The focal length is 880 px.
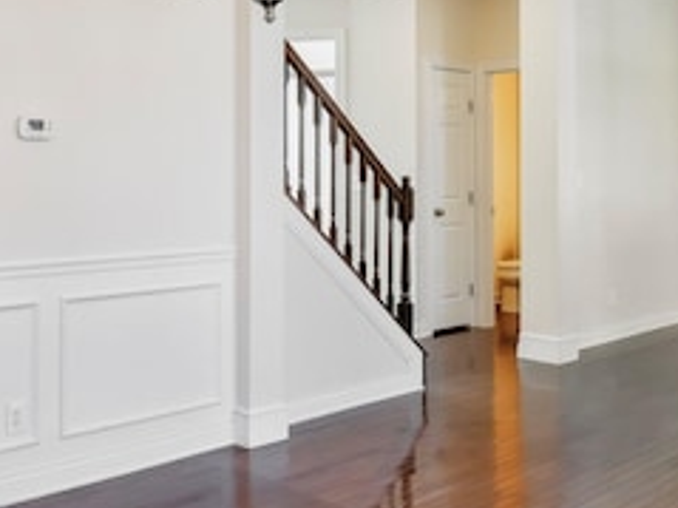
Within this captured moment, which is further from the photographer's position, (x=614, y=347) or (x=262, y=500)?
(x=614, y=347)

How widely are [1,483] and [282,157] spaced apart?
75.9 inches

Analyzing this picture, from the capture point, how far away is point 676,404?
5106mm

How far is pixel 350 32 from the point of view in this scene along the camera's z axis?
711 cm

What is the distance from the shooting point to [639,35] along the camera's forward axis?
707cm

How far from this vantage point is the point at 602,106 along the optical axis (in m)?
6.73

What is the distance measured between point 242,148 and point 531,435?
6.54 ft

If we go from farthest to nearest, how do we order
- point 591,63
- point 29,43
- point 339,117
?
point 591,63
point 339,117
point 29,43

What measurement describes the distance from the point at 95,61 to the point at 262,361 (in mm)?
1634

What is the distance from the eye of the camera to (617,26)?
6803 mm

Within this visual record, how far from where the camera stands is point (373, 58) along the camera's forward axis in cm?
707

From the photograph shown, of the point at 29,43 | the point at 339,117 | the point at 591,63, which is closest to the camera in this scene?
the point at 29,43

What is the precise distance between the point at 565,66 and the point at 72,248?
378 centimetres

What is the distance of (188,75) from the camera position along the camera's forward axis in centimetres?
389

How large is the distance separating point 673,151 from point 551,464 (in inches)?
171

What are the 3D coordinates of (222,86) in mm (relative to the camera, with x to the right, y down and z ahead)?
(-552, -792, 4036)

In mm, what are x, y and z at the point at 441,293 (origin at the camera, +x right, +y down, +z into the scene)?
(808, 300, 7268)

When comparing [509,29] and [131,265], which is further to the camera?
[509,29]

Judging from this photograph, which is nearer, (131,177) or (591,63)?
(131,177)

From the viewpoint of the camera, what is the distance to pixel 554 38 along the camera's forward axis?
5952 mm

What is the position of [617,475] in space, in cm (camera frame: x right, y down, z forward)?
(117, 92, 394)

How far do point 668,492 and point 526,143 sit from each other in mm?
2957

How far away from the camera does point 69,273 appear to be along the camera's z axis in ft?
11.6
